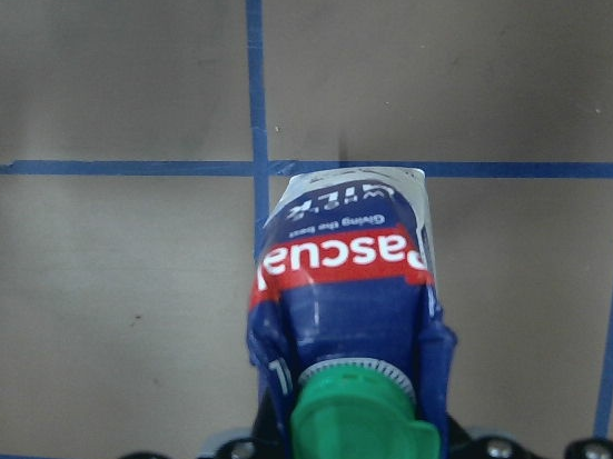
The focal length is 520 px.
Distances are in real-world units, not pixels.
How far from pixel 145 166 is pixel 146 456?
26.8 centimetres

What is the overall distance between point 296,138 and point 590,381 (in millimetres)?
261

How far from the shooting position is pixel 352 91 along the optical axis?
0.33 metres

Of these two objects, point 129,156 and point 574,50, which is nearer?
point 574,50

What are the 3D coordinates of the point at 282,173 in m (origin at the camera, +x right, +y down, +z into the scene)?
(-0.016, -0.037, 0.343)

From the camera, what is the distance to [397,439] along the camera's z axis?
0.388 ft

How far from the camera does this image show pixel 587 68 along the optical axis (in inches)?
12.21

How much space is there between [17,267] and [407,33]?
31.8cm

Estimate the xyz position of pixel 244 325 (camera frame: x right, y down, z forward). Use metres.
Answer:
(-0.045, 0.068, 0.372)

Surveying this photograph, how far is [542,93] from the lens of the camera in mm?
316

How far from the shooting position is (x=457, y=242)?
34.3cm

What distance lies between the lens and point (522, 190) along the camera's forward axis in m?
0.33

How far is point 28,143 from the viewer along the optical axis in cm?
35.5

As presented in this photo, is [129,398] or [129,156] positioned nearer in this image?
[129,156]

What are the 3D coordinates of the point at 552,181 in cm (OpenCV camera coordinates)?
(15.6, -3.0, 32.8)

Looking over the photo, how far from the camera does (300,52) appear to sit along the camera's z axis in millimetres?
323

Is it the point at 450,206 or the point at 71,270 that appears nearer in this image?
the point at 450,206

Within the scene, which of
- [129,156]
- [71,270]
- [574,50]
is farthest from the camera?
[71,270]

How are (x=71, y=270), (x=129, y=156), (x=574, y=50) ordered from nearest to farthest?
1. (x=574, y=50)
2. (x=129, y=156)
3. (x=71, y=270)

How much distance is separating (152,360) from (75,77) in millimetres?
208

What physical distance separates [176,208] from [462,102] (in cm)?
20.1

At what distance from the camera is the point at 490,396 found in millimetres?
368

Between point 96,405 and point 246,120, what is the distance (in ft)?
0.82
